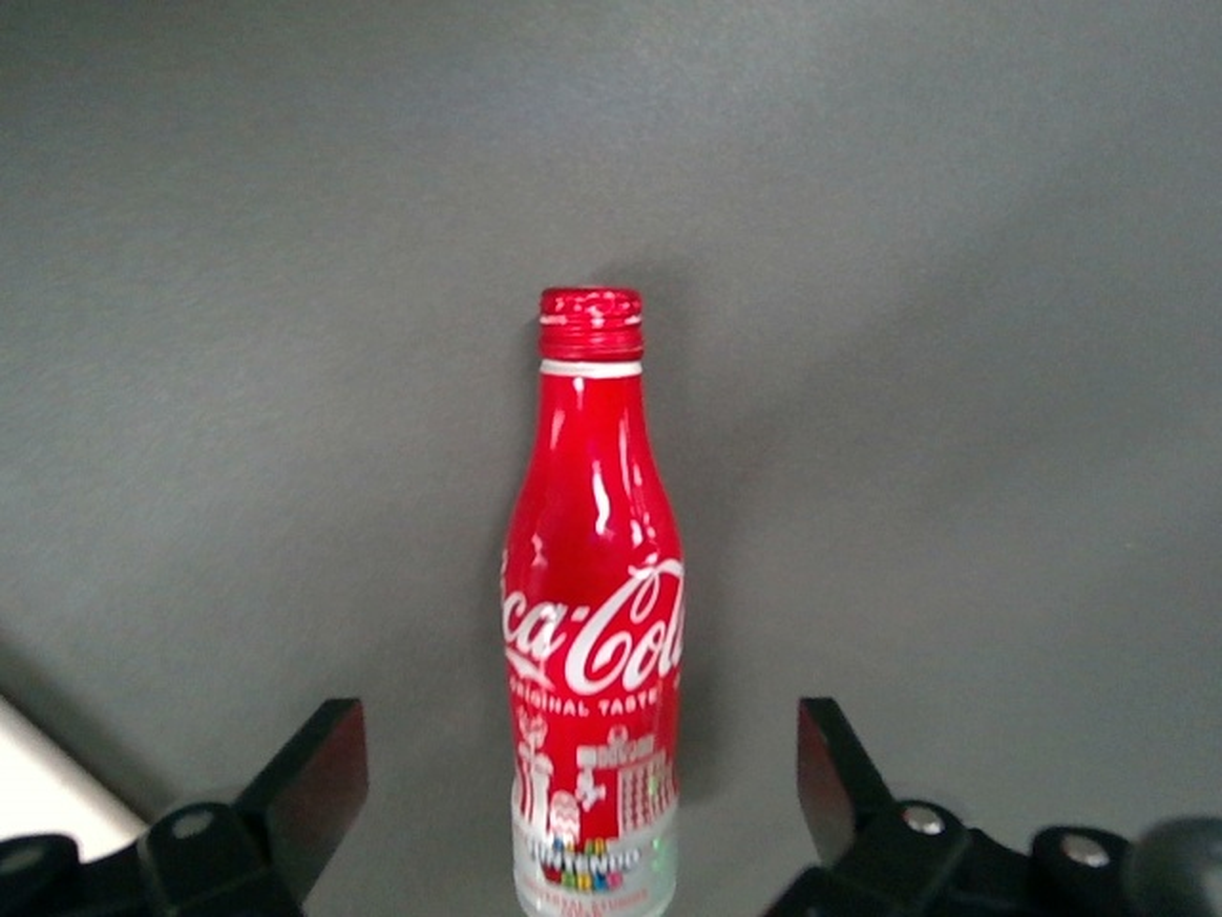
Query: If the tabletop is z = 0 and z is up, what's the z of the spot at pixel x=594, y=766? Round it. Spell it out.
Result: Five centimetres.
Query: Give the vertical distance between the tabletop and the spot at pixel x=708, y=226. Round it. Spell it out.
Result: Zero centimetres.
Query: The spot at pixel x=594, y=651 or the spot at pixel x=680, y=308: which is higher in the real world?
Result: The spot at pixel x=594, y=651.
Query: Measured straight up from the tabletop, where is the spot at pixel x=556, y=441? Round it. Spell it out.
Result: Four centimetres.
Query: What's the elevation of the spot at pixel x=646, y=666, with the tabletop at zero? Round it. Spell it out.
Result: Five centimetres.
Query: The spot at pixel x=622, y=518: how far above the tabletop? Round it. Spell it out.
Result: Four centimetres.
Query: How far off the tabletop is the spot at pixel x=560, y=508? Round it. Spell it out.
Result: Four centimetres.
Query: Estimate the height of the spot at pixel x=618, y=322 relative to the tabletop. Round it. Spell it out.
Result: Four centimetres.
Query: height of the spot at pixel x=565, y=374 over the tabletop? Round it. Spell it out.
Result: Three centimetres.
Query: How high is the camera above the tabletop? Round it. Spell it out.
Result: Twenty-two centimetres.
